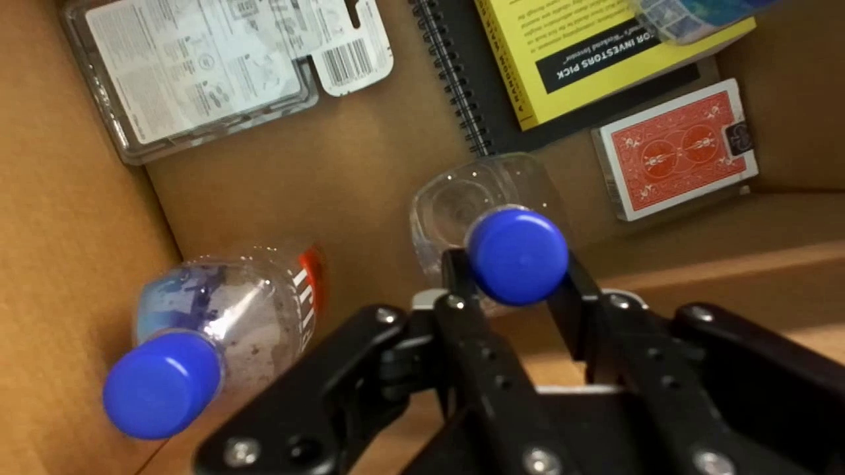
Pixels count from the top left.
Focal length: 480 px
[INFO] length of the red card pack: 3.7 inches.
[INFO] grip width for the red card pack: 2.6 inches.
[INFO] the yellow book range from camera: 11.1 inches.
